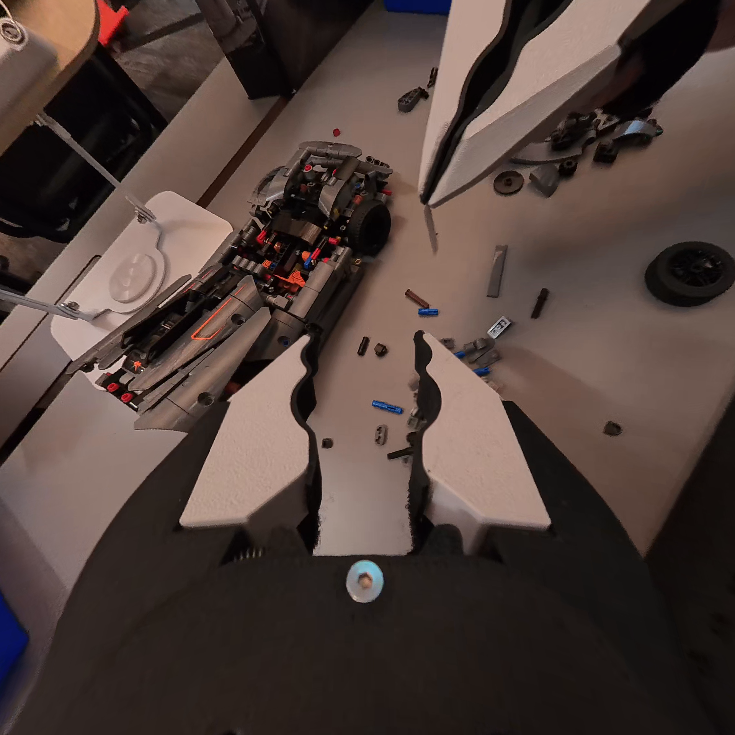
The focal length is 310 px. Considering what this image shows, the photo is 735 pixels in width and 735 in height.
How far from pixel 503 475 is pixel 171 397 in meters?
0.183

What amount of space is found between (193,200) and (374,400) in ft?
1.138

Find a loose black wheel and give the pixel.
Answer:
[690,278]

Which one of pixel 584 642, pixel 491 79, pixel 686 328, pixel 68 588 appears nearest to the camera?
pixel 584 642

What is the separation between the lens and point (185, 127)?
42.8cm

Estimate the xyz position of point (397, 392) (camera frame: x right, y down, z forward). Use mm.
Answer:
(24, 20, 244)

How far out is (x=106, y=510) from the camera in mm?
283

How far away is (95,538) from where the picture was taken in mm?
278

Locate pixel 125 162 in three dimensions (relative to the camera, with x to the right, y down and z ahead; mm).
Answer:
(-776, -655, 988)

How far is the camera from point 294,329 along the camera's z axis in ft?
0.757

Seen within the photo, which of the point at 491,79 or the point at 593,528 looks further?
the point at 491,79

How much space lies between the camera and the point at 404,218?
0.290 metres

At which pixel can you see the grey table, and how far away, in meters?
[397, 59], 0.353 meters

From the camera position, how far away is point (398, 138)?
32.0 cm

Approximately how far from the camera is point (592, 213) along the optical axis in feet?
0.802

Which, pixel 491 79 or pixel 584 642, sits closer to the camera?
pixel 584 642

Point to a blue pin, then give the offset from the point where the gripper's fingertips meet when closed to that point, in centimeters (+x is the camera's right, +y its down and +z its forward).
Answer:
(386, 406), offset (1.5, 4.6, 8.6)

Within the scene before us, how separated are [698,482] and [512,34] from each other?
0.784 ft

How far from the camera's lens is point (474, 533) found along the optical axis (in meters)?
0.063

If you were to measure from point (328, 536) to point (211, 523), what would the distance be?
0.190m
